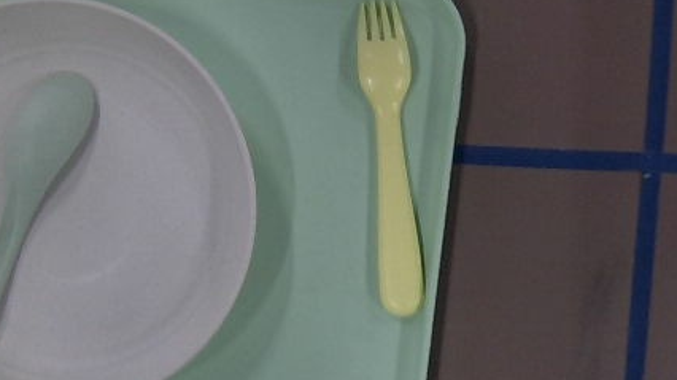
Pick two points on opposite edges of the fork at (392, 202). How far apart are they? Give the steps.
True size ≈ 15.8 cm
Edges: (380, 0), (399, 316)
Apparent size = √((399 − 380)² + (316 − 0)²) = 317 px
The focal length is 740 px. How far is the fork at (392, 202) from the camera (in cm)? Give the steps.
Distance = focal length × true size / apparent size = 740 × 15.8 / 317 = 36.9 cm
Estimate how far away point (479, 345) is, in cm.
37.9
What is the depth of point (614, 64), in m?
0.37
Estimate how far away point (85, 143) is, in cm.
37.2
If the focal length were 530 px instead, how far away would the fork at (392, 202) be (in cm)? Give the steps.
Distance = focal length × true size / apparent size = 530 × 15.8 / 317 = 26.4 cm
